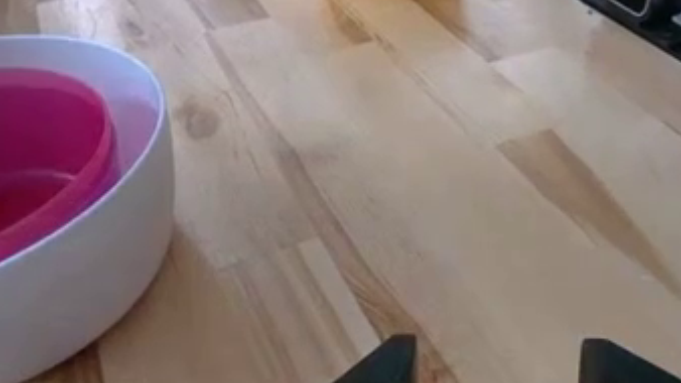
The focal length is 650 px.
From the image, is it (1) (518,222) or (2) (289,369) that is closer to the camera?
(2) (289,369)

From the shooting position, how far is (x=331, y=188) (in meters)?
0.297

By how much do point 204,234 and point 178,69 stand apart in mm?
148

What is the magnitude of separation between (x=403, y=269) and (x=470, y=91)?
5.37 inches

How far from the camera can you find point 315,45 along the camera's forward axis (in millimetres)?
406

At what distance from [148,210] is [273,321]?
0.057 metres

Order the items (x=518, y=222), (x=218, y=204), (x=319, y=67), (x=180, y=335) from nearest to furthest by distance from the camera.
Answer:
1. (x=180, y=335)
2. (x=518, y=222)
3. (x=218, y=204)
4. (x=319, y=67)

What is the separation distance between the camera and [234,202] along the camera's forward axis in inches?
11.65

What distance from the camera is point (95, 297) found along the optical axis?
22.2cm

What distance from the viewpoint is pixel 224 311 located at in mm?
245

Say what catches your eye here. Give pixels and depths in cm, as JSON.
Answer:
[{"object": "white bowl", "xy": [17, 299], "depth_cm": 20.4}]

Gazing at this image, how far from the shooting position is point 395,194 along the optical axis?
0.947 ft

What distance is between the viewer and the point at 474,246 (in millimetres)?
258

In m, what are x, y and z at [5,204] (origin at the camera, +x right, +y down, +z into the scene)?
(-0.137, 0.007, 0.295)

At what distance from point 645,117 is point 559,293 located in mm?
134

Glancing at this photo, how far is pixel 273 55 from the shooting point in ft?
1.315

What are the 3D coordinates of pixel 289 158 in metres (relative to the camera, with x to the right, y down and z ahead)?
(-0.023, -0.015, 0.318)

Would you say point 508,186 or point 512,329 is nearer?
point 512,329
